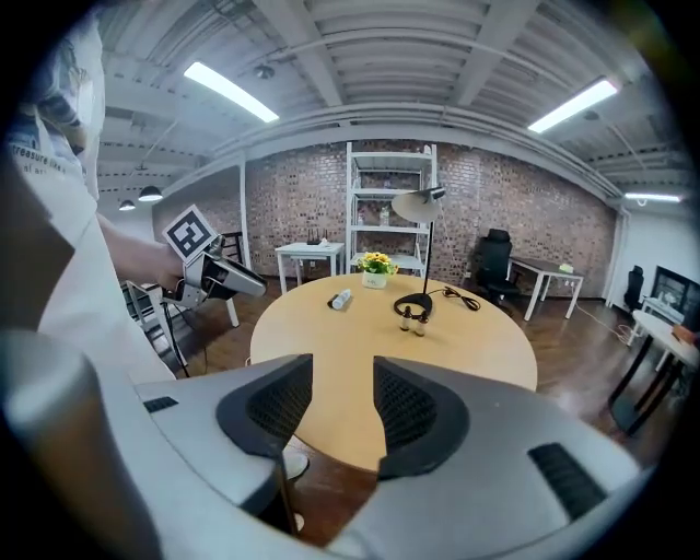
Input: In this picture, how far from the camera is point (316, 312)? Answer in a sentence.
Output: The depth of point (316, 312) is 0.61 meters.
Input: Distance from point (316, 312) to point (429, 183)? Answer in a sentence.
Output: The vector from point (429, 183) to point (316, 312) has a length of 2.51 meters.
Input: At what distance from the camera does point (243, 371) appear? Answer in a sentence.
Output: Seen from the camera, point (243, 371) lies at a depth of 0.07 meters.
Input: Straight-line distance, point (243, 371) to point (422, 273)? Answer in a sentence.
Output: The actual distance between point (243, 371) and point (422, 273) is close to 2.13 meters.
Input: How far off is point (422, 273) from whoever took this picture? Answer in a sentence.
Output: The z-distance from the camera to point (422, 273) is 1.95 meters.
Input: Is point (429, 183) more in the foreground than point (209, 205)? Reply YES or NO.
Output: YES
Input: Give me the depth of point (331, 187). Answer in a sentence.
Output: Point (331, 187) has a depth from the camera of 2.49 meters.
